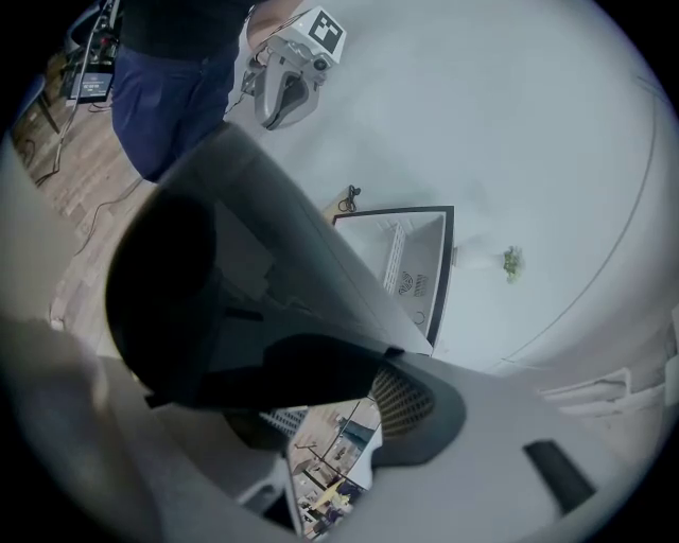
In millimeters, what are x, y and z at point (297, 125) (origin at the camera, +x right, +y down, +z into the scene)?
(-220, -705, 602)

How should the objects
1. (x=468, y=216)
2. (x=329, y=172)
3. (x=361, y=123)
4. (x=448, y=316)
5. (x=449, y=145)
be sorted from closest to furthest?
(x=449, y=145)
(x=361, y=123)
(x=468, y=216)
(x=329, y=172)
(x=448, y=316)

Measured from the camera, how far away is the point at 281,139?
0.694 metres

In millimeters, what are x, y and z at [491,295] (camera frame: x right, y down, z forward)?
(974, 159, 820)

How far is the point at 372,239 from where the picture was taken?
0.662m

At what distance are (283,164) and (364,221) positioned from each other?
67.7 cm

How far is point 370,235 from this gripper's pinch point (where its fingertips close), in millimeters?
594

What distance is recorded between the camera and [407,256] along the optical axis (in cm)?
62.4

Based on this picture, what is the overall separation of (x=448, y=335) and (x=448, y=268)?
5.351 ft

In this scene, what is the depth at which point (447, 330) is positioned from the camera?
1.440 metres

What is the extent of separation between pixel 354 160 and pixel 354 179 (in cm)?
9.8

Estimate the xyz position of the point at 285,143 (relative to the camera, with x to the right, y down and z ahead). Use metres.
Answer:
(-0.310, -0.693, 0.707)

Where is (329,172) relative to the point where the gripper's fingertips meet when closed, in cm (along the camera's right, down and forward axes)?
(-6.4, -57.2, 65.4)

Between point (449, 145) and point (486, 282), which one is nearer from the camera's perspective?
point (449, 145)

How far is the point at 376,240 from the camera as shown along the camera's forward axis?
25.90 inches

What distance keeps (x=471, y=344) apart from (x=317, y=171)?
2.167 meters

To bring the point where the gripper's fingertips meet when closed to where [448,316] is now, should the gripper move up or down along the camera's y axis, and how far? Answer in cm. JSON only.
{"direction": "down", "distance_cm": 35.7}

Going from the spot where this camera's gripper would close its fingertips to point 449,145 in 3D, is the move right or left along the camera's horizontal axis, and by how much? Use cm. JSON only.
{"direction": "right", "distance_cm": 39.1}

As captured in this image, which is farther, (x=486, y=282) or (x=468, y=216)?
(x=486, y=282)

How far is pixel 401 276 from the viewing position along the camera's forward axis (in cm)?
61.7

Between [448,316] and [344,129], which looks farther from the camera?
[448,316]

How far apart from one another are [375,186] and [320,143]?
0.336 metres

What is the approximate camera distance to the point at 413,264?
60.5 cm

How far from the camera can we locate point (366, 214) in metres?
0.573

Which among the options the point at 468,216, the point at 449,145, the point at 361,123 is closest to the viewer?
the point at 449,145

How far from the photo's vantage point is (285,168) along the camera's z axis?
0.849 m

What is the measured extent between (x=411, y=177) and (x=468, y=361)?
2.336 meters
